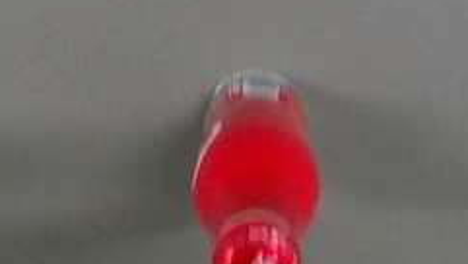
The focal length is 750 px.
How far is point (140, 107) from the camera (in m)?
0.41
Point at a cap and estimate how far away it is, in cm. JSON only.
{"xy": [259, 261], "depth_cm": 22.6}
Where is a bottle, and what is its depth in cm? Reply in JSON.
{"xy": [259, 175], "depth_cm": 27.2}
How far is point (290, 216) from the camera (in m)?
0.26
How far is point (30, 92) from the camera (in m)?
0.41
